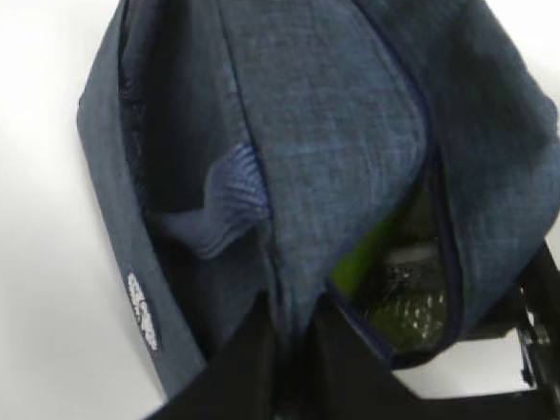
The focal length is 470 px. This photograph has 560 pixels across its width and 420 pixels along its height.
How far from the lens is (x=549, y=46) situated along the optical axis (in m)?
0.39

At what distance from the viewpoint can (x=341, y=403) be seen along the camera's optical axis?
2.80 inches

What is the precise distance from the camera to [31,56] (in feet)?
1.12

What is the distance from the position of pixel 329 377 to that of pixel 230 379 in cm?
1.6

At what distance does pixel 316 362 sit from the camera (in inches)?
3.31

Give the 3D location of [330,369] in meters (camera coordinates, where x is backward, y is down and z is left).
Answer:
(-0.082, 0.027, -0.009)

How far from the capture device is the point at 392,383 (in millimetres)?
79

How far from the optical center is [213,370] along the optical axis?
0.264 ft

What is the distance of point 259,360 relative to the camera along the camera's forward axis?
0.08 meters

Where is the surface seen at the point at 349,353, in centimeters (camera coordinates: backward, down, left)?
(-8.7, 2.6, -1.3)

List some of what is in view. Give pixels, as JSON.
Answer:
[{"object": "bag", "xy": [341, 140]}]

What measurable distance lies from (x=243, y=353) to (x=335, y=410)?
2.2cm

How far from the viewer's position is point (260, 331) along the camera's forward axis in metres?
0.09
